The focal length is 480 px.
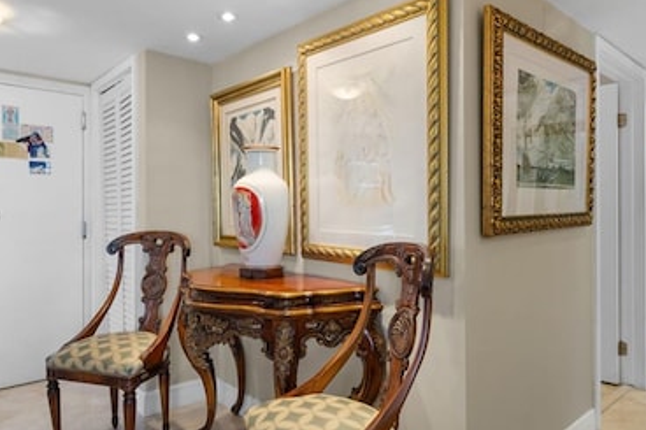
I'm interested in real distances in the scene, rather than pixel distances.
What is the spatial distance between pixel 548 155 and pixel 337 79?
0.99m

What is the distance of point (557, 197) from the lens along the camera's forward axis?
83.6 inches

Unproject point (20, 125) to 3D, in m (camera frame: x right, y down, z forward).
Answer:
(-2.04, -0.61, 3.29)

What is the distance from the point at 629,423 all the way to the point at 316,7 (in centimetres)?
277

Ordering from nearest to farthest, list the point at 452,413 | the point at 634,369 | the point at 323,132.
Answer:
the point at 452,413 → the point at 323,132 → the point at 634,369

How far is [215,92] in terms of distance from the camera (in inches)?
119

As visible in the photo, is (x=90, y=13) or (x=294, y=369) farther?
(x=90, y=13)

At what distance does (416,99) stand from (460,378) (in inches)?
41.0

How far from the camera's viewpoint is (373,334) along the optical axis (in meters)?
1.90

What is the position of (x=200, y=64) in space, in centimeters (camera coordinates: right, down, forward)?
(-77, -96, 305)

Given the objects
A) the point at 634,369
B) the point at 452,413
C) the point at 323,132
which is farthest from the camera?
the point at 634,369

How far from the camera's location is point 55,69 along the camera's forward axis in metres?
3.21

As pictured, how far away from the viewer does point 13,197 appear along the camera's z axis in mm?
3269

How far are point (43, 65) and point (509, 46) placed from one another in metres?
2.86

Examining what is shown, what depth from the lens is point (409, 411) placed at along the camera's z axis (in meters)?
1.87

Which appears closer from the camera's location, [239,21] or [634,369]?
[239,21]

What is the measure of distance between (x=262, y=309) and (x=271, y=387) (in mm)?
1014

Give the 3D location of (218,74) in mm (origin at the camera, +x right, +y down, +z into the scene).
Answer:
(-656, -890, 3039)

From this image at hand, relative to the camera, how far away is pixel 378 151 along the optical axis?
196cm

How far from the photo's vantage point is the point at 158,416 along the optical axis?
2.81 meters

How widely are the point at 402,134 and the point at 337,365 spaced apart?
0.91 meters

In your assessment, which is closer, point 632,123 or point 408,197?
point 408,197

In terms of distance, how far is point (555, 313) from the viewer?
2.15 metres
